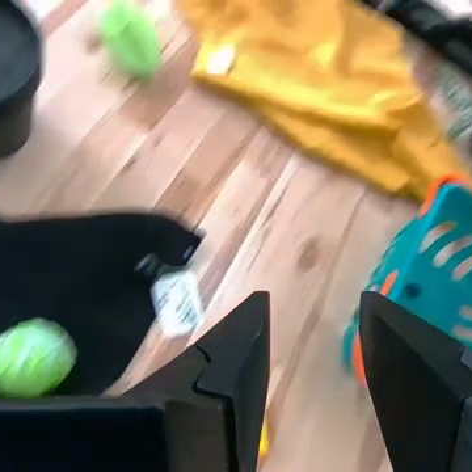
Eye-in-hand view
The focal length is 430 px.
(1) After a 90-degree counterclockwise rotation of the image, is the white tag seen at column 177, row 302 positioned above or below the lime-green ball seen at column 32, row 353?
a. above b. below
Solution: a
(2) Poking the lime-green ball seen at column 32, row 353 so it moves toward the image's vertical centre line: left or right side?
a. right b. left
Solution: b
